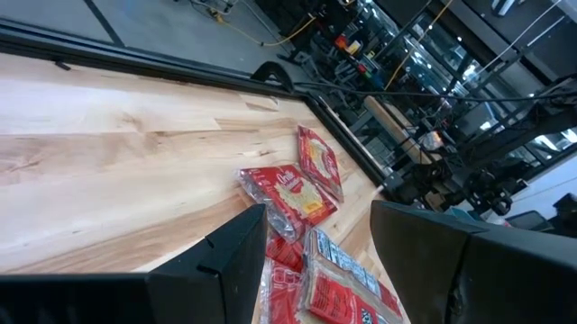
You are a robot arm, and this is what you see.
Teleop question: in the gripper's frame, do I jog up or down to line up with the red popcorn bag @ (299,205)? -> down
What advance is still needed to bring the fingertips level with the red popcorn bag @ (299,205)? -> 252 mm
